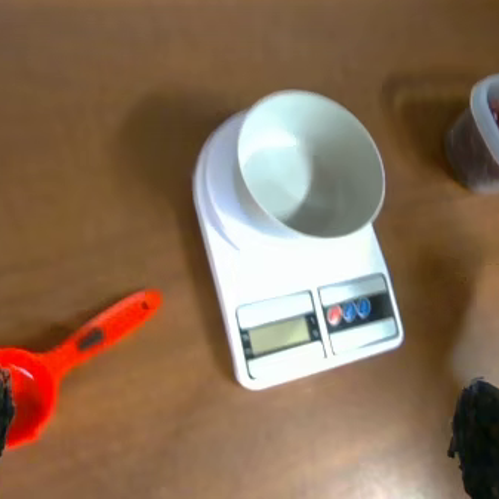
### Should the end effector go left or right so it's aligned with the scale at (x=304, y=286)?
right

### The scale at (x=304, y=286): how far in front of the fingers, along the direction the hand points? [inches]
10.2 inches

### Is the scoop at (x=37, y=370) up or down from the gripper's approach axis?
down

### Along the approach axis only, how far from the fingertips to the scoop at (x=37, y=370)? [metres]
0.162 metres

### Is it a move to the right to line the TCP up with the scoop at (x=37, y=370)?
no

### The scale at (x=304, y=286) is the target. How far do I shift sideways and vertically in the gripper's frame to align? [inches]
2.0 inches to the right, 5.4 inches down

